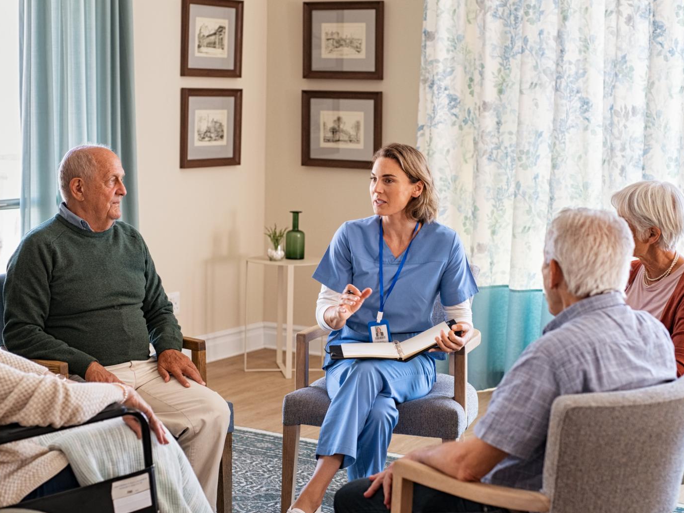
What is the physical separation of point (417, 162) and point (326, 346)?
714mm

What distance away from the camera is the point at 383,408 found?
334 centimetres

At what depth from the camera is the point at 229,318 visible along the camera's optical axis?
241 inches

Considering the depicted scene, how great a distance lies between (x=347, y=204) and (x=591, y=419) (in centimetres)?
405

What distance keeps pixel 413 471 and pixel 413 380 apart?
122 cm

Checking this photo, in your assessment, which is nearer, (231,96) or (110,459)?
(110,459)

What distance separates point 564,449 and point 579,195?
3.25 m

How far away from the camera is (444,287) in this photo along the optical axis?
3.71 m

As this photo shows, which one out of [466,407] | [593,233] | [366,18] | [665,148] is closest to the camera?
[593,233]

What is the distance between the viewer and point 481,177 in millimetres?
5307

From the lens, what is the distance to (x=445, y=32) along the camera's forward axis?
17.5ft

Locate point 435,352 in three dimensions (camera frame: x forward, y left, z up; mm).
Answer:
(3602, -314, -321)

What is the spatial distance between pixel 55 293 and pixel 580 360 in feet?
5.80

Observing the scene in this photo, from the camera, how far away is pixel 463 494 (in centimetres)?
219

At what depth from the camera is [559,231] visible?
2.25 m

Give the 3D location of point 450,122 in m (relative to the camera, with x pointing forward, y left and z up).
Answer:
(5.39, -0.55, 0.68)

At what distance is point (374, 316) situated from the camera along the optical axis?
12.1 ft

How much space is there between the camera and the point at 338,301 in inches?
145

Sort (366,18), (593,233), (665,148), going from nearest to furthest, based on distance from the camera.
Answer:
(593,233), (665,148), (366,18)

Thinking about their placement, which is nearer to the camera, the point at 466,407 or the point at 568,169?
the point at 466,407

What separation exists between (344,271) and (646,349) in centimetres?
165

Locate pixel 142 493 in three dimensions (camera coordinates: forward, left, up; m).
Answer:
(2.53, 0.47, -0.56)
